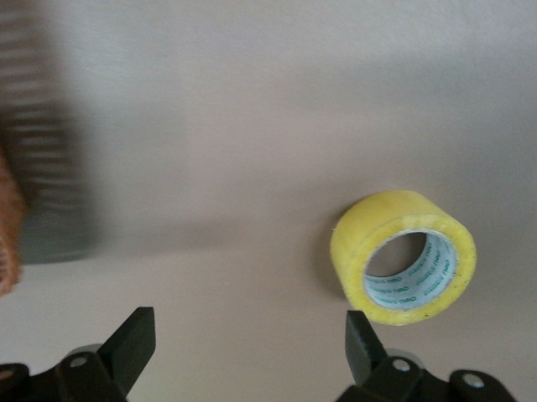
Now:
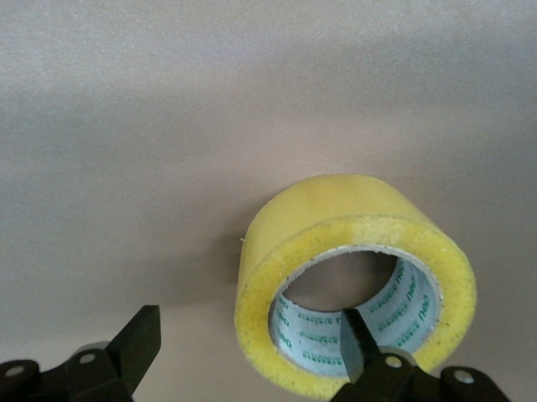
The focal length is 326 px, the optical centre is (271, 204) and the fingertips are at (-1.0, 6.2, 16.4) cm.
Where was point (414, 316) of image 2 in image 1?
[439, 273]
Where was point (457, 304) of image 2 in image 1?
[466, 263]
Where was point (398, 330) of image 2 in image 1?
[430, 283]
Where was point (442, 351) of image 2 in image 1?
[457, 292]
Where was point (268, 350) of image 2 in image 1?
[365, 300]
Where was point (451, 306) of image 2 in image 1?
[463, 264]
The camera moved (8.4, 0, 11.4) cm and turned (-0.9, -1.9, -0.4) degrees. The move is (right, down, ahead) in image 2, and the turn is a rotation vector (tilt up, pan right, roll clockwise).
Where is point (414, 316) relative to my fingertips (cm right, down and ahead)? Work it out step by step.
Same point in image 1: (439, 273)
Lens distortion: small
Corrected for the turn = (439, 273) rotated by (0.9, 1.9, 0.4) degrees = (452, 270)
Parallax in y = 270 - 316 = -46 px
Pixels from centre = 270 - 204 = 66 px
Depth = (focal length · move down - pixels from centre · move ahead) / parallax = (326 · 0 - 66 · 11.4) / (-46) = (0 - 752.4) / (-46) = -752.4 / (-46) = 16.4 cm
Right of the camera = (x - centre x) · depth / focal length = (414 - 271) · 16.4 / 326 = 7.2 cm
Down from the camera = (y - centre y) · depth / focal length = (316 - 204) · 16.4 / 326 = 5.6 cm
From the fingertips = (right, down, depth) - fingertips = (7.2, 5.6, 16.4) - (-1.0, 6.2, 16.4) = (8.2, -0.6, 0.0) cm
Between the fingers? no
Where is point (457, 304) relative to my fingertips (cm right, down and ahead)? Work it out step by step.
Same point in image 1: (466, 263)
Lens distortion: small
Corrected for the turn = (466, 263) rotated by (0.9, 1.9, 0.4) degrees = (480, 260)
Parallax in y = 260 - 304 = -44 px
Pixels from centre = 260 - 204 = 56 px
Depth = (focal length · move down - pixels from centre · move ahead) / parallax = (326 · 0 - 56 · 11.4) / (-44) = (0 - 638.4) / (-44) = -638.4 / (-44) = 14.5 cm
Right of the camera = (x - centre x) · depth / focal length = (457 - 271) · 14.5 / 326 = 8.3 cm
Down from the camera = (y - centre y) · depth / focal length = (304 - 204) · 14.5 / 326 = 4.4 cm
From the fingertips = (right, down, depth) - fingertips = (8.3, 4.4, 14.5) - (-1.0, 6.2, 16.4) = (9.3, -1.8, -1.9) cm
Between the fingers? no
